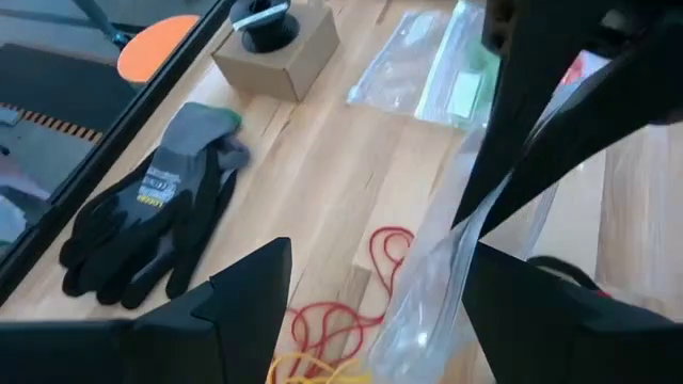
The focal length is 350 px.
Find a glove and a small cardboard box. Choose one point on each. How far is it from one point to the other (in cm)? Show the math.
Glove: pixel (143, 225), depth: about 33.0 cm
Small cardboard box: pixel (279, 74), depth: about 36.8 cm
Gap across the image: about 20.1 cm
Depth gap = 36.8 - 33.0 = 3.8 cm
Distance = sqrt(gap across the image^2 + depth gap^2) = sqrt(20.1^2 + 3.8^2) = 20.5 cm
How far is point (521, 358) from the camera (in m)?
0.073
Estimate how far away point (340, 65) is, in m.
0.417
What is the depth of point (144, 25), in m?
2.127
